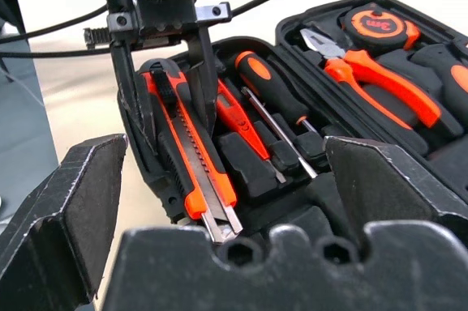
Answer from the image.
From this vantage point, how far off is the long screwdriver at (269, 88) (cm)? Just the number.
25
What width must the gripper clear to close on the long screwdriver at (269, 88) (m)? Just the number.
0.02
